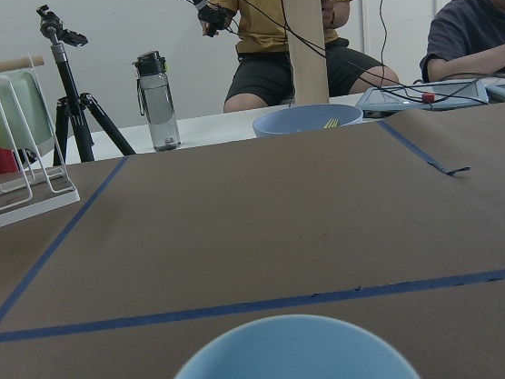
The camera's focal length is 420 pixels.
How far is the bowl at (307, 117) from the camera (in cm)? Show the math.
Actual size ≈ 19.6 cm
Edges: (252, 126), (359, 110)
Apparent size = sqrt((359 - 252)^2 + (126 - 110)^2) = 108 px
Distance from the camera = focal length * actual size / apparent size = 420 * 19.6 / 108 = 76.2 cm
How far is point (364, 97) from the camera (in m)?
1.11
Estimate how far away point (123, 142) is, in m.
0.88
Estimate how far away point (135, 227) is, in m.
0.43
